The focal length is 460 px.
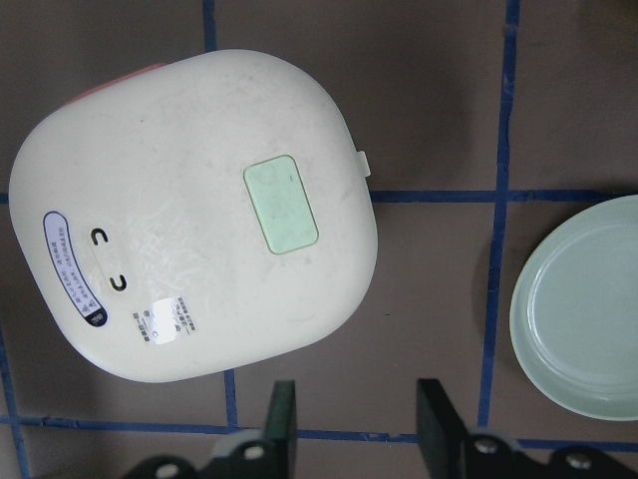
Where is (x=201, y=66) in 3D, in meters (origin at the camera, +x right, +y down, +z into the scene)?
(-0.056, -0.081, 0.216)

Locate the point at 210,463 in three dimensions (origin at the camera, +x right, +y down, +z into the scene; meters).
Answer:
(-0.027, 0.055, 0.113)

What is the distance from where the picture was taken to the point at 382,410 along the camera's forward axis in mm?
448

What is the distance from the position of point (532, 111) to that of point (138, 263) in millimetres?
319

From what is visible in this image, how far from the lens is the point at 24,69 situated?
0.41 m

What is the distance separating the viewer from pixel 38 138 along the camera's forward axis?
0.23 metres

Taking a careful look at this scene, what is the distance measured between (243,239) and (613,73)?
32.6 cm

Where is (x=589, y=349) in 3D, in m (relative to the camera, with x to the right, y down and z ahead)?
(0.235, 0.096, 0.404)

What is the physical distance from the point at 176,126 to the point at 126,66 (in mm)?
228

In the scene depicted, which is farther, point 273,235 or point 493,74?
point 493,74

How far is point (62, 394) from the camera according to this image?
1.582 ft

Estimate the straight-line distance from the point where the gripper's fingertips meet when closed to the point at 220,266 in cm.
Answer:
10.1

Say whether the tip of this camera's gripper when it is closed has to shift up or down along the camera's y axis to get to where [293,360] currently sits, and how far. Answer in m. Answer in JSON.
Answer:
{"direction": "down", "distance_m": 0.059}

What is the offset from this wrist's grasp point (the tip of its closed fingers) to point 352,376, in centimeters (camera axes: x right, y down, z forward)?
(1.8, 7.3, 28.3)

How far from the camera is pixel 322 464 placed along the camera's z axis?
468mm

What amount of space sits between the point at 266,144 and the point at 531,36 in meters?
0.26

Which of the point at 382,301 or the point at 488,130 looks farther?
the point at 382,301

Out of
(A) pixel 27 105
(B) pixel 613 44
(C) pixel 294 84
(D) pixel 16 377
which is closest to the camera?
(C) pixel 294 84

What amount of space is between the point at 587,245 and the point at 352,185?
0.26 meters

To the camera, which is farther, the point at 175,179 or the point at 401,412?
the point at 401,412

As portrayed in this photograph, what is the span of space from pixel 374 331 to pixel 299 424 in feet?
0.41

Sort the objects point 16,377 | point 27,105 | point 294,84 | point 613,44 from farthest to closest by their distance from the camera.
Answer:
point 16,377 → point 27,105 → point 613,44 → point 294,84

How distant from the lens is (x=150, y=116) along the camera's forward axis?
217 mm

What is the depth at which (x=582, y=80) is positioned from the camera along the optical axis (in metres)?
0.36

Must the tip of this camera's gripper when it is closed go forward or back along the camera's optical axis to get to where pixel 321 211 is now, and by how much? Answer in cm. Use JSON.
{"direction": "forward", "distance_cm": 6.2}

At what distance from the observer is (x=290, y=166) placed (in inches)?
8.52

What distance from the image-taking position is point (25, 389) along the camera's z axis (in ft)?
1.59
